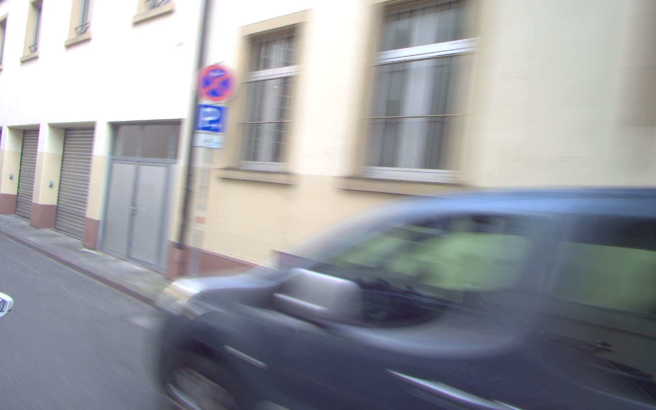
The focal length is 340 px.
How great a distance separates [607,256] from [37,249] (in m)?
9.25

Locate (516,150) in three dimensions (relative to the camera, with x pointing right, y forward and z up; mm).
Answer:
(1784, 3224, 586)

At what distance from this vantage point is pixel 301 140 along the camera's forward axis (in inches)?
181

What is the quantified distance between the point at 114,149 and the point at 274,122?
16.6 ft

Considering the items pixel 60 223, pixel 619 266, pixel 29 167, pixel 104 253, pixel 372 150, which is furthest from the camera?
pixel 29 167

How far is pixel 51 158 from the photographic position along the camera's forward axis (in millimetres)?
9574

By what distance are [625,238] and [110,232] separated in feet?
28.6

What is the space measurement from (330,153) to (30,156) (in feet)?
38.6

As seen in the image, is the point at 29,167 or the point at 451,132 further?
the point at 29,167

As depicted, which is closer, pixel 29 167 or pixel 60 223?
pixel 60 223

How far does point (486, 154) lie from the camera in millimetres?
3363

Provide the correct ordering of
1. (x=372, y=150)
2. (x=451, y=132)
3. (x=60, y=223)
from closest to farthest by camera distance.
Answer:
(x=451, y=132) → (x=372, y=150) → (x=60, y=223)

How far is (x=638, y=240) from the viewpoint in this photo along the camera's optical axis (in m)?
1.15

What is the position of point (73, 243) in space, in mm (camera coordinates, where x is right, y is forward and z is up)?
(-6227, 8191, -673)

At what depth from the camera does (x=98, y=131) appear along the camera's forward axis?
777 cm

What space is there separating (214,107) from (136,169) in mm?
3035

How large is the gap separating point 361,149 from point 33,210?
11621 millimetres

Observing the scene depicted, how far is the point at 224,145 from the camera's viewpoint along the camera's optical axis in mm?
5447

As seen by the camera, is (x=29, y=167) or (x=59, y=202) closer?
(x=59, y=202)

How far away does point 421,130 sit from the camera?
12.3 feet

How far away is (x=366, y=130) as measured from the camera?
4.16 m

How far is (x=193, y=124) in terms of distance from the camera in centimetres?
555

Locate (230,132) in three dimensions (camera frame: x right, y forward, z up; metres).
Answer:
(-1.58, 5.36, 1.26)
